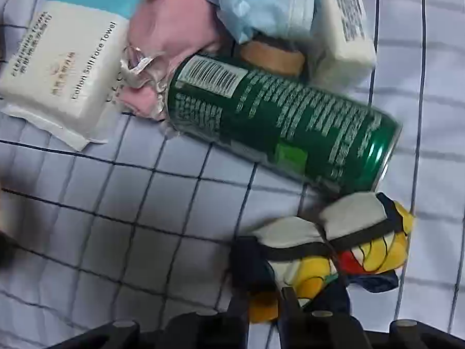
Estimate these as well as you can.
- width (the green can seen at x=331, y=141): 49 mm
- the green can seen at x=331, y=141 depth: 187 mm
